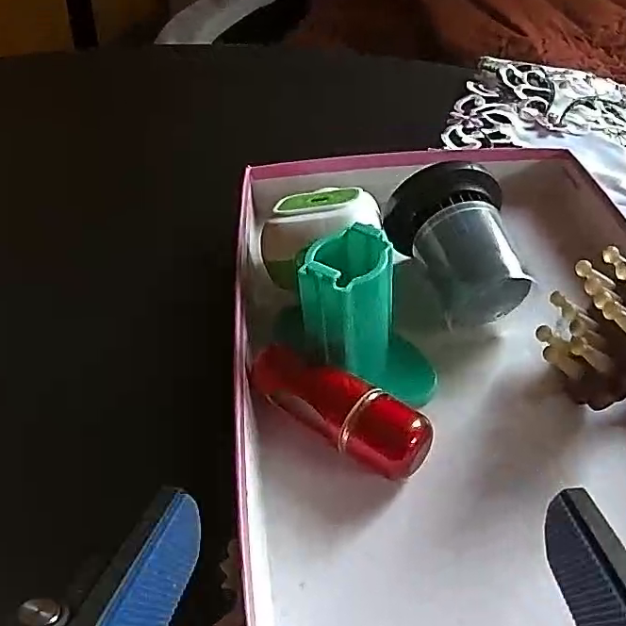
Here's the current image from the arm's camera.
Question: If this were one lens of a stereo pair, which would show the smaller disparity between left and right images: the rust jacket @ column 573, row 28 or the red metallic tube @ column 342, row 410?
Answer: the rust jacket

Question: Suppose a haze effect is added that grows stronger toward the bottom of the picture; which of the rust jacket @ column 573, row 28 or the brown hair clip @ column 620, row 335 looks hazier?
Answer: the brown hair clip

Question: If I stand where the camera is, which way do I move my hand to go from the red metallic tube @ column 342, row 410 to the rust jacket @ column 573, row 28, left or right?
Answer: right

Question: Which of the brown hair clip @ column 620, row 335 or the rust jacket @ column 573, row 28 could the wrist camera touch with a shorter straight move?
Answer: the brown hair clip

